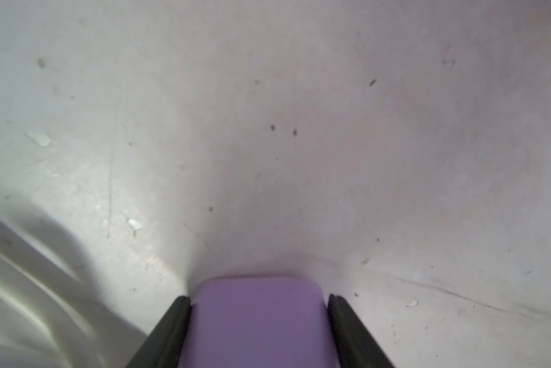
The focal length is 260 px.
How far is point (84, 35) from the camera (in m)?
0.062
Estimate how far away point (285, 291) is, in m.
0.090
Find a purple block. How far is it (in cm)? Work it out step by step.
Position in the image: (258, 350)
Opposite edges: (185, 338), (332, 338)
Size in pixels = 332 − 185 = 147 px
Physical size ≈ 4.5 cm
Distance = focal length × physical size ÷ size in pixels = 260 × 4.5 ÷ 147 = 8.0 cm
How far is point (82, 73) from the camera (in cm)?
6.5
